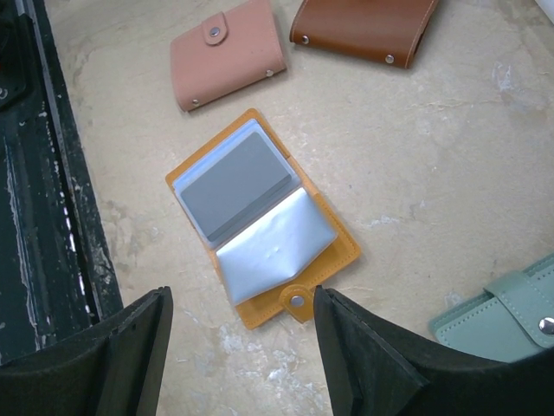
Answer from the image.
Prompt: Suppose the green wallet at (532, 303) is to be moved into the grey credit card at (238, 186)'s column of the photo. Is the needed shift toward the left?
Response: yes

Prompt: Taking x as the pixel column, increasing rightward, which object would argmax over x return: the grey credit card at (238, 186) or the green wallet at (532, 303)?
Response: the green wallet

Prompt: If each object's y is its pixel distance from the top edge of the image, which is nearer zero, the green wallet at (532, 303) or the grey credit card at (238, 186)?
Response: the grey credit card

